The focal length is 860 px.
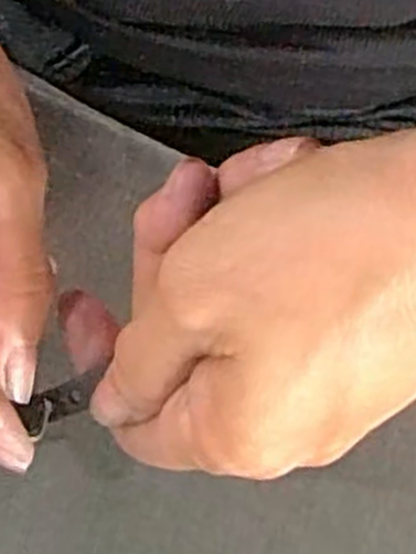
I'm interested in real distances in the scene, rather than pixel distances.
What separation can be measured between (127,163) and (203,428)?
107 mm

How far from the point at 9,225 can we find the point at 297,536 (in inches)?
4.51

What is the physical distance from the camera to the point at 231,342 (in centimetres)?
16.4

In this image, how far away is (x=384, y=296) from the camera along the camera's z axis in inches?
6.00

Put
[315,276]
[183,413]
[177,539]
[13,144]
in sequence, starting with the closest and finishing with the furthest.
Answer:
[315,276], [183,413], [13,144], [177,539]

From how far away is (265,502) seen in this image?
24.3 centimetres

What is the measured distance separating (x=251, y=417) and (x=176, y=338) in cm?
2.1

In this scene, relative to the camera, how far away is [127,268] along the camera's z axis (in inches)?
10.01

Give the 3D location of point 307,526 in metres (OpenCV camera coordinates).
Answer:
(0.026, 0.067, 0.242)

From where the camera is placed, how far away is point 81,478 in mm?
239

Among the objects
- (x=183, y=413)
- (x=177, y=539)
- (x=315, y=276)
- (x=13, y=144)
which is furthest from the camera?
(x=177, y=539)

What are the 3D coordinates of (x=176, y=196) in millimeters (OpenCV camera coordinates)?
(-7, -18, 189)

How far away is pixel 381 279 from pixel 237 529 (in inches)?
4.48

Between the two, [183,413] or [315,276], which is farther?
[183,413]

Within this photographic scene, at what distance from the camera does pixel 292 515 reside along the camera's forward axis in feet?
0.796

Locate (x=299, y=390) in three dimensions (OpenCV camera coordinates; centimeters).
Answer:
(1.6, 2.0, 16.3)

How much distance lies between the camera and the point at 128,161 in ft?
0.856

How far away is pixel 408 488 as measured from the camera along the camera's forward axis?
0.811ft

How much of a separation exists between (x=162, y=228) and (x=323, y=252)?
5.1cm

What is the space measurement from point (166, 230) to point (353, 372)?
5.6cm

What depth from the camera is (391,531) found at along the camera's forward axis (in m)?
0.244
